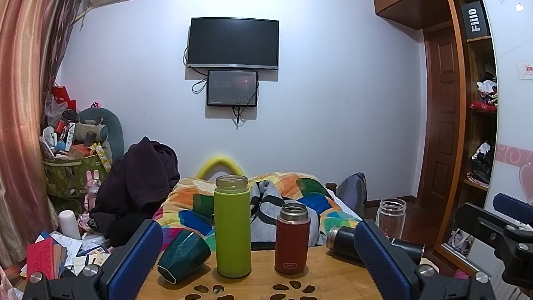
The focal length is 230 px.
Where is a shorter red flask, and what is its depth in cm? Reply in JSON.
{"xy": [292, 238], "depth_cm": 37.7}
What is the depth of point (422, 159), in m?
2.172
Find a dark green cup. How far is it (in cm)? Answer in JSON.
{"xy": [183, 257], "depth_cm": 34.5}
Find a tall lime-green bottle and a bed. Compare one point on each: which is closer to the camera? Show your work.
Tall lime-green bottle: at (233, 227), depth ≈ 36.4 cm
Bed: at (296, 191), depth ≈ 108.3 cm
Depths: 36.4 < 108.3
Closer: tall lime-green bottle
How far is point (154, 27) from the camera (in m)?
1.629
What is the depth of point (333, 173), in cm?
208.8
